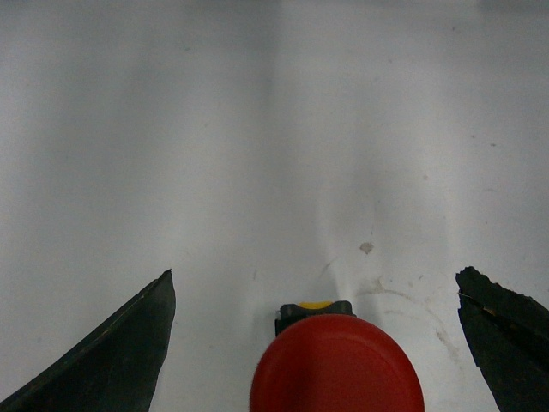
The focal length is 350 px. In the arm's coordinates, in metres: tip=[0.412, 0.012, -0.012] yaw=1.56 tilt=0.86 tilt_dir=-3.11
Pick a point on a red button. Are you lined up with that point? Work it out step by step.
Red button: pixel (337, 366)
Where the gripper would land if lowered vertically: (312, 301)
Error right in the image ≈ 0.004 m
Error up in the image ≈ -0.018 m
Image right, in the arm's axes = (cos(yaw), sin(yaw)) = (cos(1.56), sin(1.56)) = (0.011, 1.000)
Image up, in the arm's axes = (-sin(yaw), cos(yaw)) = (-1.000, 0.011)
Move = error right * image right + error up * image up = 0.004 * (0.011, 1.000) + (-0.018) * (-1.000, 0.011) = (0.018, 0.004) m
New position = tip + move = (0.412, 0.012) + (0.018, 0.004) = (0.430, 0.016) m
Length of the move = sqrt(0.018^2 + 0.004^2) = 0.018 m
Lined up (within 0.02 m)? 0.018 < 0.02, so yes
